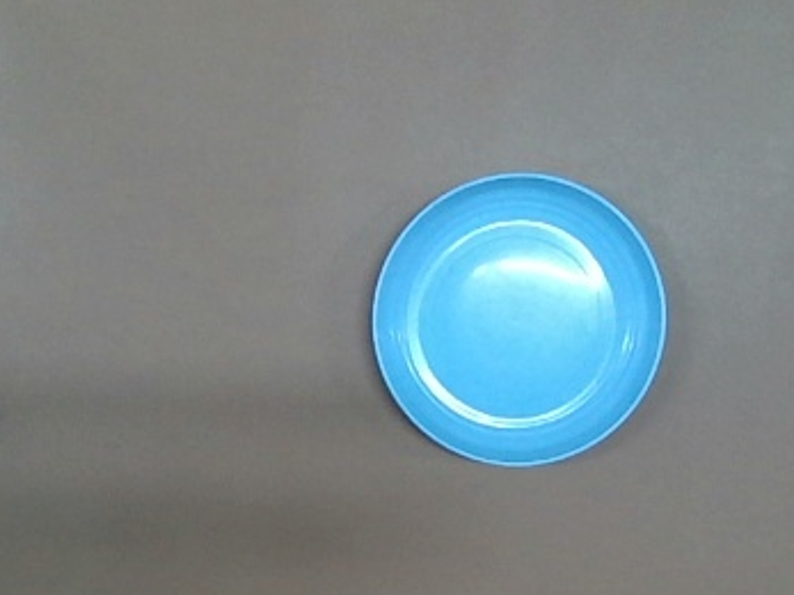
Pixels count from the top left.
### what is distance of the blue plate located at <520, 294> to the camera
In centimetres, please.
The depth of the blue plate located at <520, 294> is 61.3 cm.

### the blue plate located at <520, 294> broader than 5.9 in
Yes

